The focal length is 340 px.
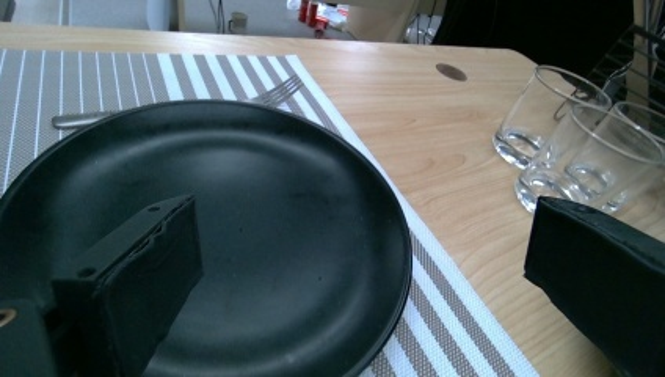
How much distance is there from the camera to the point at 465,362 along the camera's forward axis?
7.53 inches

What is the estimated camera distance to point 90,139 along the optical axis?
0.664 ft

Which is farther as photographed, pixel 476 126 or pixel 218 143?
pixel 476 126

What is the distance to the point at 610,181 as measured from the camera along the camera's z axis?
258 millimetres

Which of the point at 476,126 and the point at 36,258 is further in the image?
the point at 476,126

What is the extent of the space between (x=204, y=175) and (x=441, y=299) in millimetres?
175

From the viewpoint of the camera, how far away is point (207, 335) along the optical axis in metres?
0.160

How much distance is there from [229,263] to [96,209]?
0.079 m

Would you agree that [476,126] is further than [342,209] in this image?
Yes

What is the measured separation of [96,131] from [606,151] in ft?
1.135

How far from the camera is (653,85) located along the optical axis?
1.250 ft

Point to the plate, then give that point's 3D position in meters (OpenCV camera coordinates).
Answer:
(259, 236), at (-0.044, 0.029, 0.208)

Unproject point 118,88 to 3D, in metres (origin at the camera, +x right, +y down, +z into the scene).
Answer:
(-0.178, -0.083, 0.282)

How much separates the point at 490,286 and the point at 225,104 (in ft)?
0.760

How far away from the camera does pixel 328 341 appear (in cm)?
16.6

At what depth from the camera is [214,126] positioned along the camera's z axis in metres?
0.252

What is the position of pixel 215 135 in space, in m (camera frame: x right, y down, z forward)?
(-0.085, -0.038, 0.250)

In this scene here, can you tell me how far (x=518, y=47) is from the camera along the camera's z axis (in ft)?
4.496
